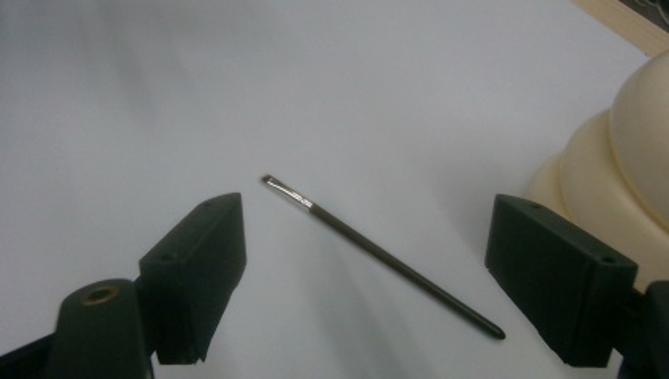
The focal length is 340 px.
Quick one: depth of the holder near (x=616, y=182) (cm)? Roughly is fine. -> ~14 centimetres
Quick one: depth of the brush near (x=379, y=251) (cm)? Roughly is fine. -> ~18 centimetres
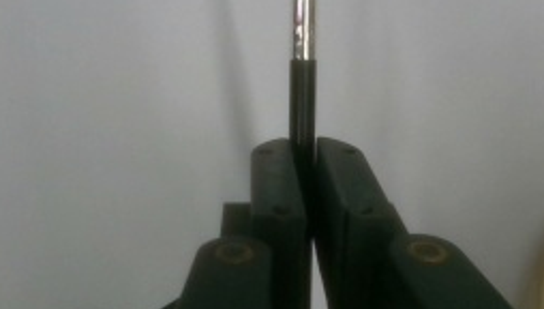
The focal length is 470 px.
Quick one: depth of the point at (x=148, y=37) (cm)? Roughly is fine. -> ~15 centimetres
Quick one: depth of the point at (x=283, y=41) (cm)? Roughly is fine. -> ~16 centimetres
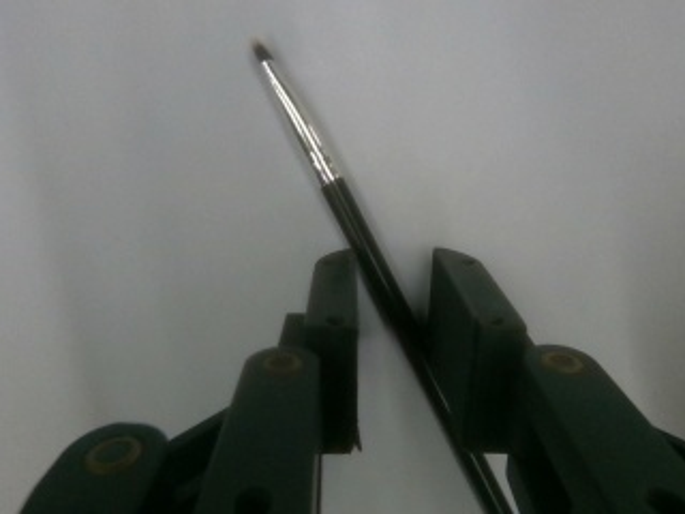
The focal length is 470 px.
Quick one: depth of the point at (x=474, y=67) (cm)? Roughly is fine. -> ~11 centimetres
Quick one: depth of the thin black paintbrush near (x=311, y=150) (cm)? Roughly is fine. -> ~11 centimetres
